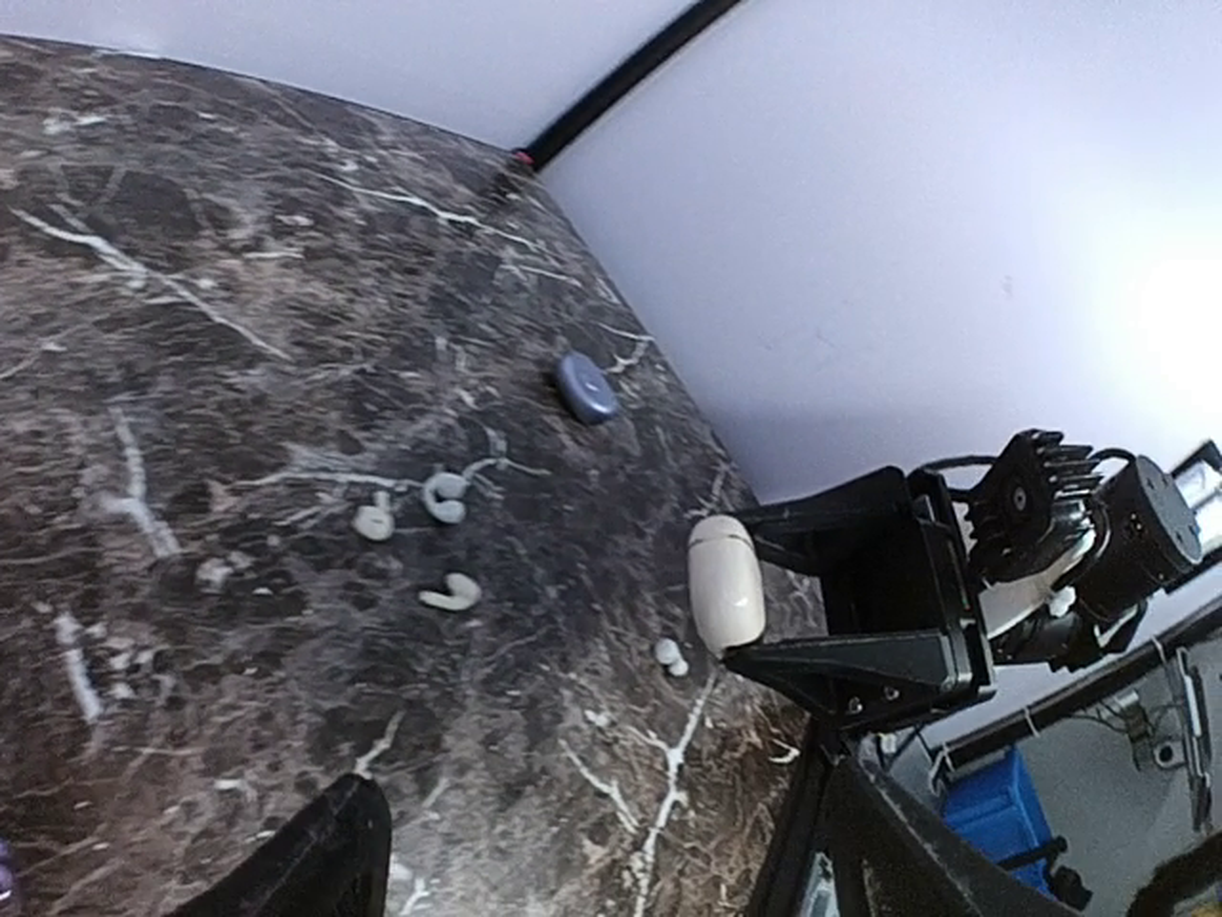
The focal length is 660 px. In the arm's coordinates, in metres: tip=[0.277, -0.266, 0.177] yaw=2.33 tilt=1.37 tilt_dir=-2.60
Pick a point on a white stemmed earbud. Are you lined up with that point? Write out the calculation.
White stemmed earbud: pixel (443, 491)
Where the gripper would land, going straight down: (244, 882)
Gap right in the image ≈ 0.041 m
Gap up in the image ≈ 0.218 m
Image right, in the arm's axes = (cos(yaw), sin(yaw)) = (cos(2.33), sin(2.33)) = (-0.688, 0.725)
Image up, in the arm's axes = (-sin(yaw), cos(yaw)) = (-0.725, -0.688)
Move = gap right × image right + gap up × image up = 0.041 × (-0.688, 0.725) + 0.218 × (-0.725, -0.688) = (-0.186, -0.120) m
New position = tip + move = (0.277, -0.266) + (-0.186, -0.120) = (0.091, -0.386) m
Distance to move = √((-0.186)² + (-0.120)²) = 0.221 m
Lined up (within 0.02 m)? 0.221 ≥ 0.02, so no
